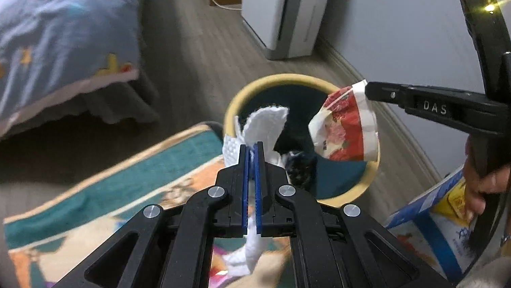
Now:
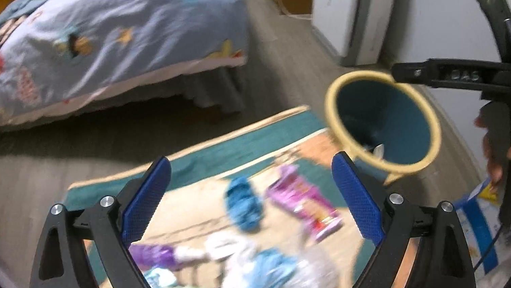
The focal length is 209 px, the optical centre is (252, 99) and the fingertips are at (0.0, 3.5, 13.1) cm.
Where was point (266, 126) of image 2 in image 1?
[158, 153]
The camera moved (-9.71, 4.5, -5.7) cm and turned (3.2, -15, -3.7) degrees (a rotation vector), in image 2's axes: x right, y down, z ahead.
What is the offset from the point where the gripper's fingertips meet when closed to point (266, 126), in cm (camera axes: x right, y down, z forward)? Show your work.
In image 1: (158, 153)
Lens distortion: too large to triangulate
Depth ≈ 36.8 cm
Right of the camera = (x - centre x) · depth / focal length = (266 - 252) · 36.8 / 209 = 2.5 cm
Down from the camera = (y - centre y) · depth / focal length = (126 - 99) · 36.8 / 209 = 4.8 cm
From the fingertips = (right, down, depth) - fingertips = (2.5, 4.8, 36.8) - (0.0, 3.5, 13.1) = (2.5, 1.3, 23.7) cm
Between the fingers? no
